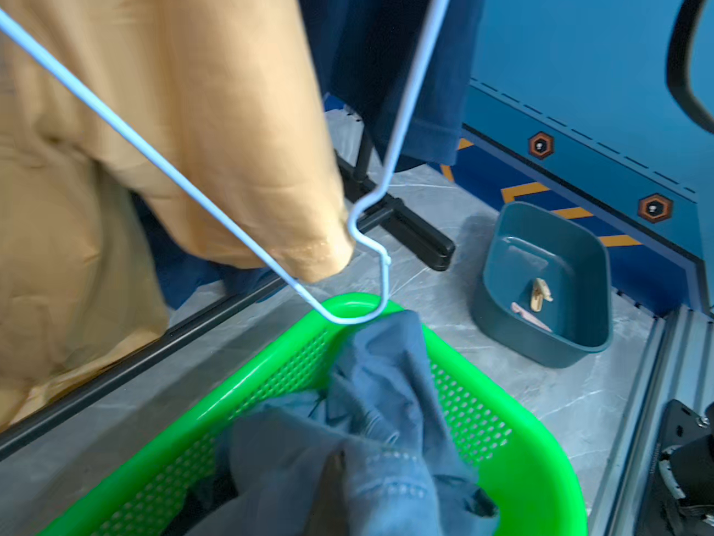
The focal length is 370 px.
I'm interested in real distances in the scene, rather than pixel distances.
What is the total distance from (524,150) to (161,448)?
70.0cm

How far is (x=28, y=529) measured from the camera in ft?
0.94

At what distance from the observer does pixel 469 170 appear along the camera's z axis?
2.556 feet

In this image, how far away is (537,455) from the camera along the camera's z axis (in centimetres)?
31.2

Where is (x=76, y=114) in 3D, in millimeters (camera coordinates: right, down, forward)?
(-106, -54, 137)

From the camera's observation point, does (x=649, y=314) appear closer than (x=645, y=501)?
No

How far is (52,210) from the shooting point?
0.612 feet

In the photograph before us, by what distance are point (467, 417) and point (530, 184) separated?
1.671 feet

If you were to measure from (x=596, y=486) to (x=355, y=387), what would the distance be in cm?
29.1

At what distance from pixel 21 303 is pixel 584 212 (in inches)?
30.12

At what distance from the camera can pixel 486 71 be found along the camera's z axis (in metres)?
0.67

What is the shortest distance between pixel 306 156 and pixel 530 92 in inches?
25.52

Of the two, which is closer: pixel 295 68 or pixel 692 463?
pixel 295 68

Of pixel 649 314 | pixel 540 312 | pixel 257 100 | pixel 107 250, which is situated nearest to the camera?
pixel 257 100

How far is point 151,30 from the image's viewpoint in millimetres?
122

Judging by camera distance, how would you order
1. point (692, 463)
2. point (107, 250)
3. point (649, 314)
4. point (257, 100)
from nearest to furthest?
point (257, 100) < point (107, 250) < point (692, 463) < point (649, 314)

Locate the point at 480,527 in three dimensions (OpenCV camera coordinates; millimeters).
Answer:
(101, 197, 305)

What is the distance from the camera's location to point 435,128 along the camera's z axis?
0.800 ft

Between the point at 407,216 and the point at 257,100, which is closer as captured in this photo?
the point at 257,100

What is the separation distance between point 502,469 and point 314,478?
0.24 m

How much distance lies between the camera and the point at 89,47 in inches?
4.72

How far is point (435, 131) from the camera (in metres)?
0.24

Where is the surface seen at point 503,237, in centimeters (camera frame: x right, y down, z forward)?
(24.8, -4.9, 62.8)
